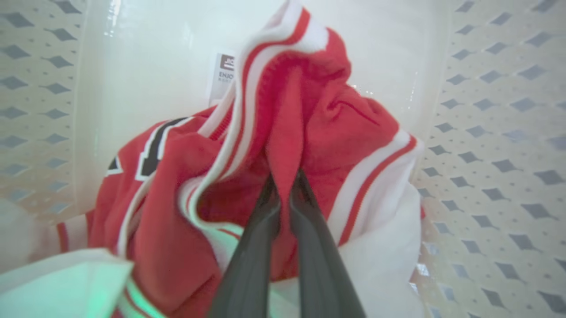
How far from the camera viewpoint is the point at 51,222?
104mm

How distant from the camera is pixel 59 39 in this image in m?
0.089

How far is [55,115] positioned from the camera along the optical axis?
0.323 feet

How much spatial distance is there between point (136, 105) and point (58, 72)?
0.114 feet

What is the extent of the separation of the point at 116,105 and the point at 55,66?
0.093ft

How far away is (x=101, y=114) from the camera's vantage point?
0.365ft

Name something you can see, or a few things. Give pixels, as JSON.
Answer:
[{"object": "label", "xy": [223, 73]}]

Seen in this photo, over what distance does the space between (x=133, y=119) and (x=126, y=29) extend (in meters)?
0.044

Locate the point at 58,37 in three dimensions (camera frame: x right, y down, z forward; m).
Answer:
(-0.102, -0.060, 0.089)

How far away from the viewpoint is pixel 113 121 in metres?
0.114

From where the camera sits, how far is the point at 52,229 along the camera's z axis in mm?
104

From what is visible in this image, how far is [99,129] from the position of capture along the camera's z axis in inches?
4.43

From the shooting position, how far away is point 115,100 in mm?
111

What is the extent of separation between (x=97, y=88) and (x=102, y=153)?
0.034m

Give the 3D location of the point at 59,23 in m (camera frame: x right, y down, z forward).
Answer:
(-0.100, -0.065, 0.087)
